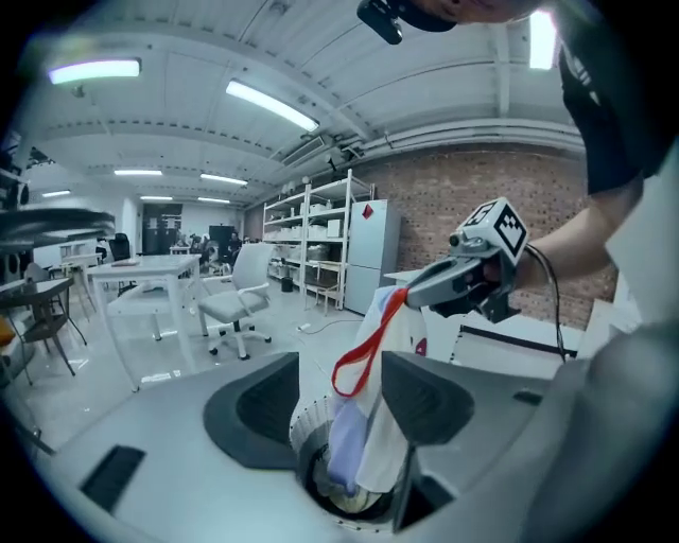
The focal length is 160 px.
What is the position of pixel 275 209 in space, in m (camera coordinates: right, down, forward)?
(-1.800, -1.704, 3.930)

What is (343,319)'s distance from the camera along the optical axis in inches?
80.33

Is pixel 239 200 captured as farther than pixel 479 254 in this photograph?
Yes

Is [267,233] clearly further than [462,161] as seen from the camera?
Yes

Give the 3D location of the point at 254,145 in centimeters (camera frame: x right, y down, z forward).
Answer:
(-180.5, -260.1, 250.2)

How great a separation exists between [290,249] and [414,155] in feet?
9.26

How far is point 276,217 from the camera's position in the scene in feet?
12.74

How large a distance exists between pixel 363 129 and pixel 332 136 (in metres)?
0.69

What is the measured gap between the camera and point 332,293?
243.8 centimetres

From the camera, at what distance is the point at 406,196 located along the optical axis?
2214 millimetres

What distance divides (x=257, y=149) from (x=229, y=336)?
3510mm

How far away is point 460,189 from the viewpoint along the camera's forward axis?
66.93 inches

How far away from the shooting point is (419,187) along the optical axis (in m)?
2.07

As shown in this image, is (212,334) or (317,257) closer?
(212,334)

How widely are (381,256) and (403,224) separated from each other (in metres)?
0.80

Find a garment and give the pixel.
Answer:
[371, 425]

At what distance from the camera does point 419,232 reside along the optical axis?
7.078 feet

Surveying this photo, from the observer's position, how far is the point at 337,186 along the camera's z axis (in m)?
2.31
